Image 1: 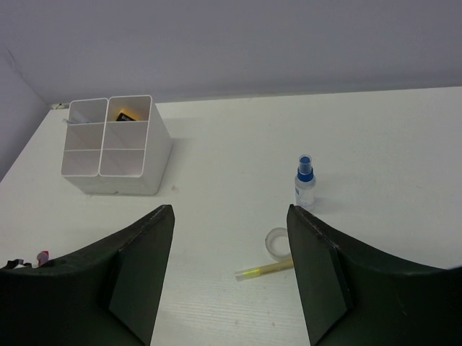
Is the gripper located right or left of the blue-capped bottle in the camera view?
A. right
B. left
B. left
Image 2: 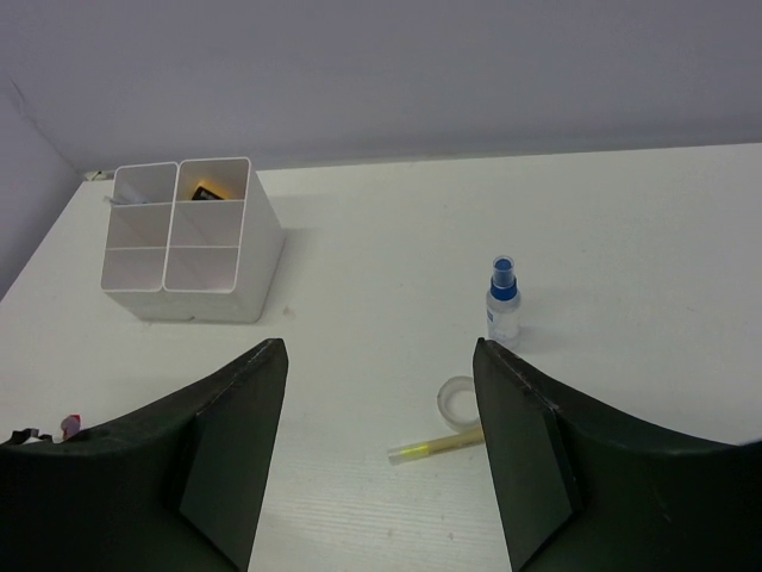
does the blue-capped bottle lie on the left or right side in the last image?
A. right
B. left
A. right
